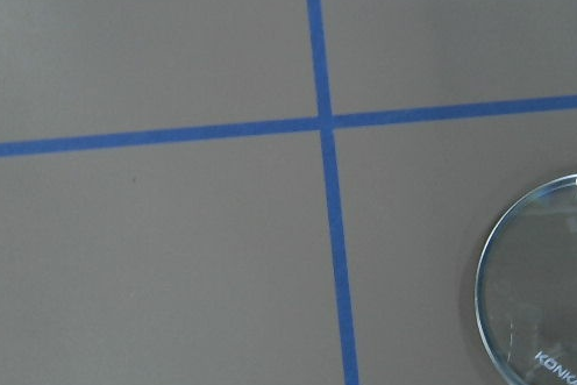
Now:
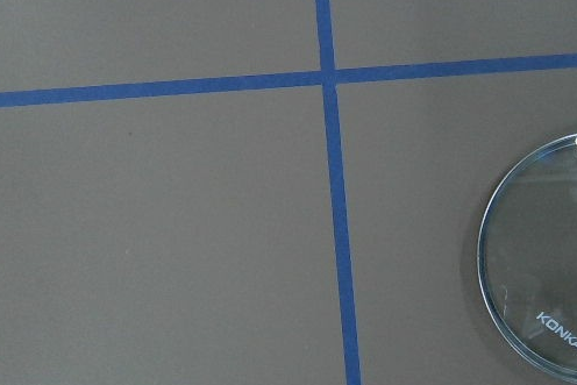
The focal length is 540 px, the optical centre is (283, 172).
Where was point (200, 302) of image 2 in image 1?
[204, 345]
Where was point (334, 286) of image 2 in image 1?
[335, 327]
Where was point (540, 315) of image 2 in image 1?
[538, 355]
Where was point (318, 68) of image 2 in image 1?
[315, 114]
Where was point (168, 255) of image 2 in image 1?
[172, 299]
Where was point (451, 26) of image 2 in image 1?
[446, 69]
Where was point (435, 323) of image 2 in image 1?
[435, 363]
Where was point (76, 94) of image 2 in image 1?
[81, 144]
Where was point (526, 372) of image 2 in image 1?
out of view
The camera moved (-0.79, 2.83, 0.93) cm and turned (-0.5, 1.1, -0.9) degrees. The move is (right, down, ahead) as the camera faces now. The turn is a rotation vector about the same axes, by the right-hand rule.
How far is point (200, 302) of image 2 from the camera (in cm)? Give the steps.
In image 1: (204, 345)
Lens distortion: small
Corrected for the turn = (204, 345) rotated by (0.5, -1.1, 0.9) degrees = (191, 339)
Parallax in y = 339 - 302 = 37 px
Pixels from centre = 339 - 172 = 167 px
Depth = (focal length × move down - pixels from centre × move ahead) / parallax = (540 × 2.83 - 167 × 0.93) / 37 = (1528.2 - 155.31) / 37 = 1372.89 / 37 = 37.1 cm
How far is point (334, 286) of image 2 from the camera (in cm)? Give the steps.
In image 1: (335, 327)
Lens distortion: small
Corrected for the turn = (335, 327) rotated by (0.5, -1.1, 0.9) degrees = (322, 322)
Parallax in y = 322 - 286 = 36 px
Pixels from centre = 322 - 172 = 150 px
Depth = (focal length × move down - pixels from centre × move ahead) / parallax = (540 × 2.83 - 150 × 0.93) / 36 = (1528.2 - 139.5) / 36 = 1388.7 / 36 = 38.6 cm
